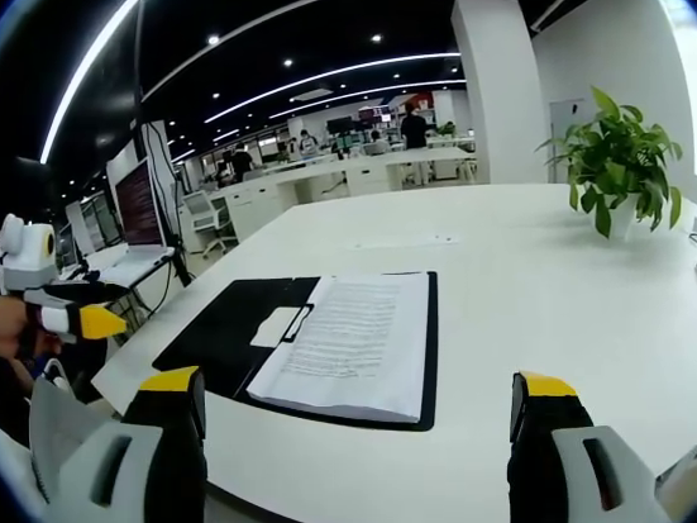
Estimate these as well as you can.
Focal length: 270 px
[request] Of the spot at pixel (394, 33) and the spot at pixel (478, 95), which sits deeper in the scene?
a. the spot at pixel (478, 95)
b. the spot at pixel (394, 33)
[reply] b. the spot at pixel (394, 33)
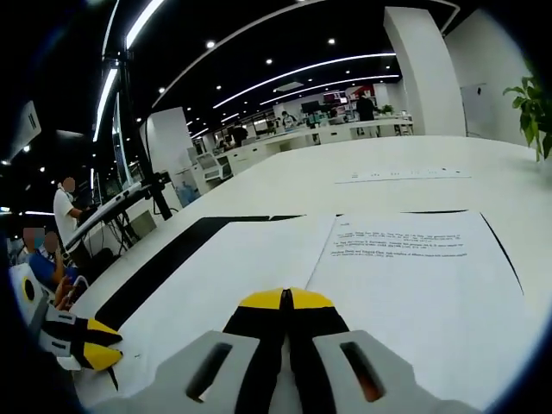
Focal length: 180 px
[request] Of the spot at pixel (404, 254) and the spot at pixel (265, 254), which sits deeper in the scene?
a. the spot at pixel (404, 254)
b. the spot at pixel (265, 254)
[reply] b. the spot at pixel (265, 254)
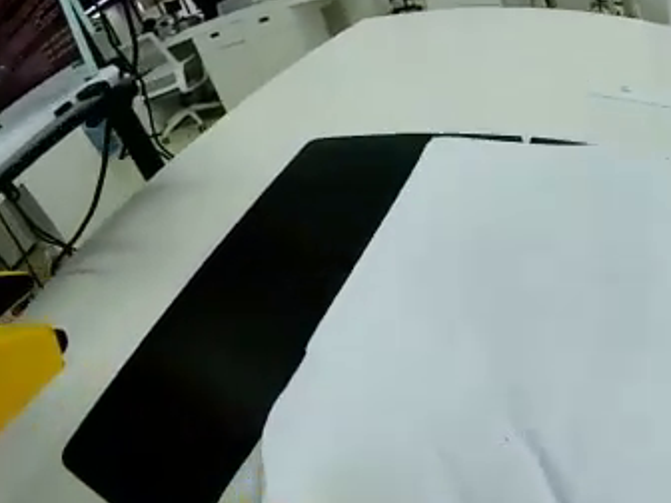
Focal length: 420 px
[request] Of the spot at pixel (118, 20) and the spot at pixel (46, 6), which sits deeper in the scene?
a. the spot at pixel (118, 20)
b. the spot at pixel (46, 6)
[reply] a. the spot at pixel (118, 20)
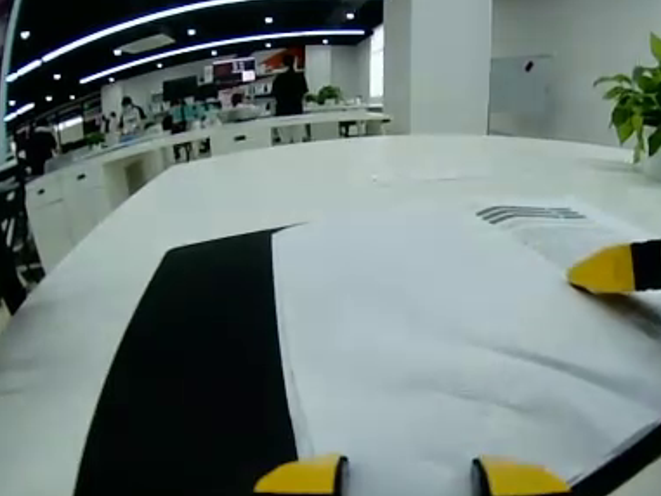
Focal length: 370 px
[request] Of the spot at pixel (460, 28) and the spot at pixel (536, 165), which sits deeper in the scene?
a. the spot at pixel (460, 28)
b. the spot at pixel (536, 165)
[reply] a. the spot at pixel (460, 28)
